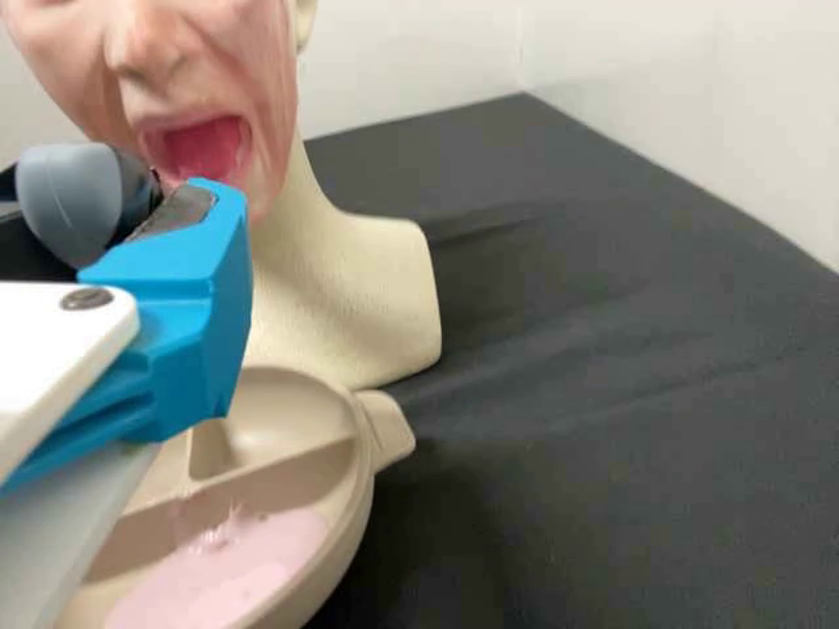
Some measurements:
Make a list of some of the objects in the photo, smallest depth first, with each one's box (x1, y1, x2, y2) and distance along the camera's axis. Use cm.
- mannequin head: [0, 0, 316, 220], 23.7 cm
- pink yogurt: [105, 510, 328, 629], 25.6 cm
- beige divided plate: [56, 368, 416, 629], 31.5 cm

